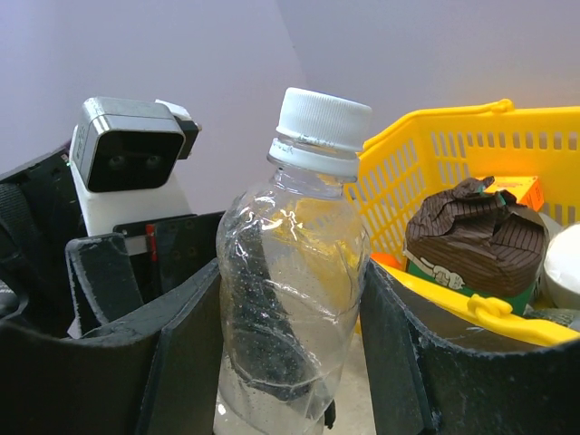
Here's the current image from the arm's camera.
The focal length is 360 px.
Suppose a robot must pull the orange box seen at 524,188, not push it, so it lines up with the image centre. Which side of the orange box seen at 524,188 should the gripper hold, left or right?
left
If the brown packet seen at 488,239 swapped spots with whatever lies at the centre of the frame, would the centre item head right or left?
right
